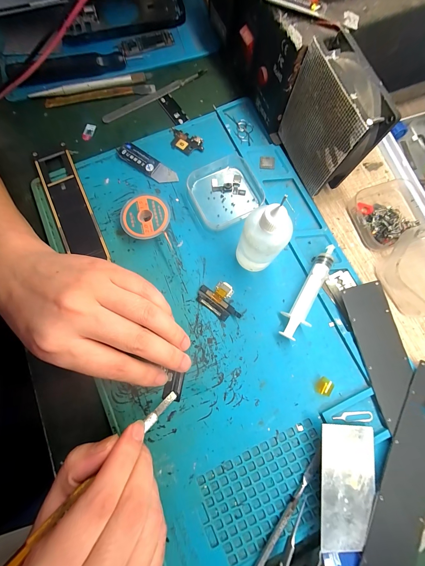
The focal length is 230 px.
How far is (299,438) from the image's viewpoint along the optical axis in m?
0.19

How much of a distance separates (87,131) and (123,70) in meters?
0.08

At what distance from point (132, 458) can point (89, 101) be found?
0.34 m

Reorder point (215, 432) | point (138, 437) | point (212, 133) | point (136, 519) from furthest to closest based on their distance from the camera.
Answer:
point (212, 133)
point (215, 432)
point (138, 437)
point (136, 519)

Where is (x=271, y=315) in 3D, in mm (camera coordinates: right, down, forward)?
(53, 30, 210)

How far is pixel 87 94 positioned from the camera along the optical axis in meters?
0.26

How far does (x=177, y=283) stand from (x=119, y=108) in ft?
0.69

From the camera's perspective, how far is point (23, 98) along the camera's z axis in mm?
258

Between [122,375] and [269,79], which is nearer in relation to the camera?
[122,375]

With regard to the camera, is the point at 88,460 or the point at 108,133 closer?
the point at 88,460

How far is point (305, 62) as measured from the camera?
0.17 metres

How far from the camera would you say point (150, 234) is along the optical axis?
21.5 cm

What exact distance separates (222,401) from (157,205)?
0.601 feet

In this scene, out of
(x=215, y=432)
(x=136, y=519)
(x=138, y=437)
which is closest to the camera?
(x=136, y=519)

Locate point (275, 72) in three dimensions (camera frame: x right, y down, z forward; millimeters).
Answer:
(52, -175, 194)

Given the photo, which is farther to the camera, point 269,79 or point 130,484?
point 269,79

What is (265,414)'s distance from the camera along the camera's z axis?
19.3cm

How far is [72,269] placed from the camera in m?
0.17

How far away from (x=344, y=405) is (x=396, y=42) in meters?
0.30

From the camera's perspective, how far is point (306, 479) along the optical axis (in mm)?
180

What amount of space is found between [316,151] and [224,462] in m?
0.27

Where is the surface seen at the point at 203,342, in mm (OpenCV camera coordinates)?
(-8, 52, 205)

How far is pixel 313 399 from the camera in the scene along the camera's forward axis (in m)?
0.20
